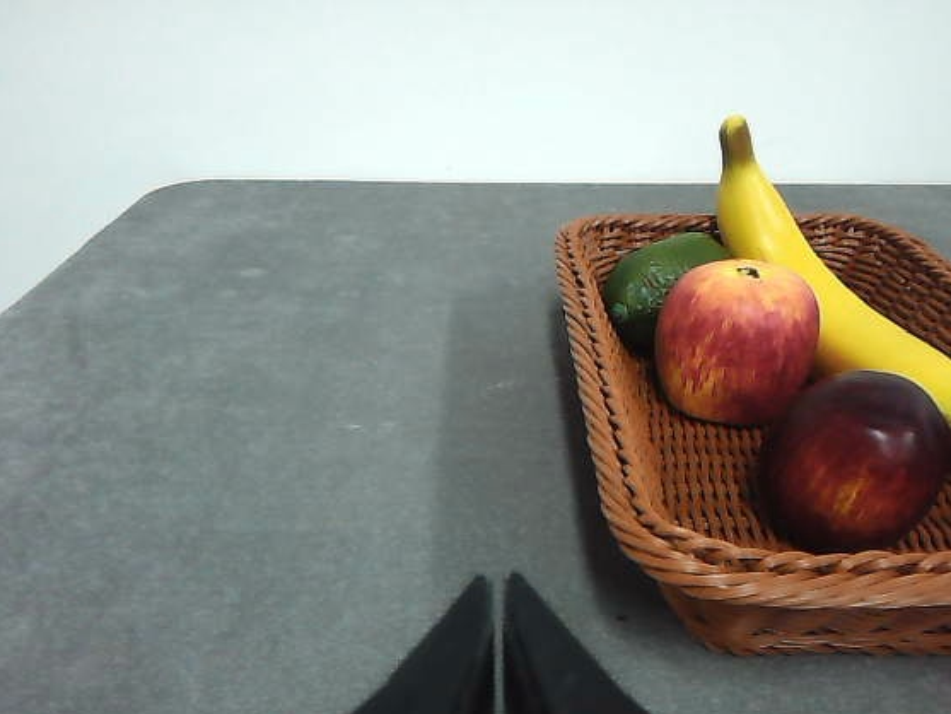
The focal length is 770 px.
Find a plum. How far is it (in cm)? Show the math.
Location: (856, 458)
Opposite edges: (791, 539), (918, 387)
Size in the image = √((918 − 791)² + (539 − 387)²) = 198 px
Real size ≈ 6.9 cm
Distance = focal length × real size / size in the image = 770 × 6.9 / 198 = 26.8 cm
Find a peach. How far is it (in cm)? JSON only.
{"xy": [735, 340], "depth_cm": 32.0}
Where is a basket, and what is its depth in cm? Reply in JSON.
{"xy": [658, 513], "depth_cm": 22.8}
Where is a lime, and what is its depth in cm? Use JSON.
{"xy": [654, 279], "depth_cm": 38.3}
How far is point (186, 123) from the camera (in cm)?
65.6
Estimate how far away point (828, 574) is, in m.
0.209
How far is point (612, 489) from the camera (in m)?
0.239
